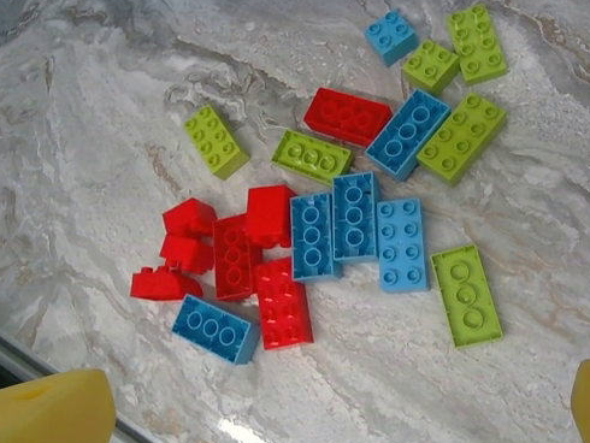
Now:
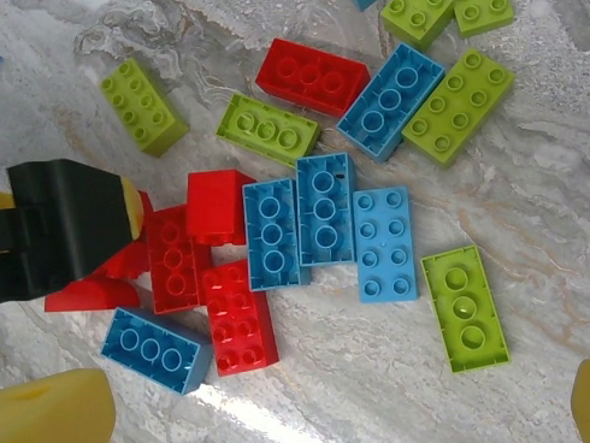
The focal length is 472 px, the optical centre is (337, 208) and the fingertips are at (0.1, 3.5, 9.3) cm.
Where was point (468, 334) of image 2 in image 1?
[468, 316]
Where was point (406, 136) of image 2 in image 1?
[419, 159]
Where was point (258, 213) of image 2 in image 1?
[301, 220]
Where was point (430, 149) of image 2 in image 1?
[438, 169]
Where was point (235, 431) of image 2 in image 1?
[275, 401]
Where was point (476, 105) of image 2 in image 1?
[474, 134]
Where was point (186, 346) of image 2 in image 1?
[239, 324]
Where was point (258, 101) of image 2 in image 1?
[305, 135]
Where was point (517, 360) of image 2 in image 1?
[511, 341]
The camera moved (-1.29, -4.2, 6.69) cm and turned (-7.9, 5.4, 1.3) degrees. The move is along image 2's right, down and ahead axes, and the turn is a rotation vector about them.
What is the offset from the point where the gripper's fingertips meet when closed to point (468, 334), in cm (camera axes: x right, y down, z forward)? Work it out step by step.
Same point in image 1: (468, 316)
Lens distortion: small
With the camera's turn undone = (468, 316) rotated by (7.9, -5.4, -1.3) degrees = (420, 245)
Parallax in y = 245 − 334 = -89 px
Pixels from centre = 245 − 208 = 37 px
Depth = (focal length × move down − pixels from centre × move ahead) ÷ parallax = (472 × (-4.2) − 37 × 6.69) ÷ (-89) = (-1982.4 − 247.53) ÷ (-89) = -2229.93 ÷ (-89) = 25.1 cm
Right of the camera = (x − centre x) × depth ÷ focal length = (468 − 337) × 25.1 ÷ 472 = 7.0 cm
Down from the camera = (y − centre y) × depth ÷ focal length = (334 − 208) × 25.1 ÷ 472 = 6.7 cm
From the fingertips = (right, down, depth) − fingertips = (7.0, 6.7, 25.1) − (0.1, 3.5, 9.3) = (6.9, 3.2, 15.8) cm
Between the fingers? no
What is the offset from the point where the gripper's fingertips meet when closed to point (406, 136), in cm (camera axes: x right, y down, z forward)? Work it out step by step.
Same point in image 1: (419, 159)
Lens distortion: small
With the camera's turn undone = (419, 159) rotated by (7.9, -5.4, -1.3) degrees = (373, 91)
Parallax in y = 91 − 136 = -45 px
Pixels from centre = 91 − 208 = -117 px
Depth = (focal length × move down − pixels from centre × move ahead) ÷ parallax = (472 × (-4.2) − (-117) × 6.69) ÷ (-45) = (-1982.4 − (-782.73)) ÷ (-45) = -1199.67 ÷ (-45) = 26.7 cm
Right of the camera = (x − centre x) × depth ÷ focal length = (406 − 337) × 26.7 ÷ 472 = 3.9 cm
Down from the camera = (y − centre y) × depth ÷ focal length = (136 − 208) × 26.7 ÷ 472 = -4.1 cm
From the fingertips = (right, down, depth) − fingertips = (3.9, -4.1, 26.7) − (0.1, 3.5, 9.3) = (3.8, -7.6, 17.4) cm
Between the fingers? no
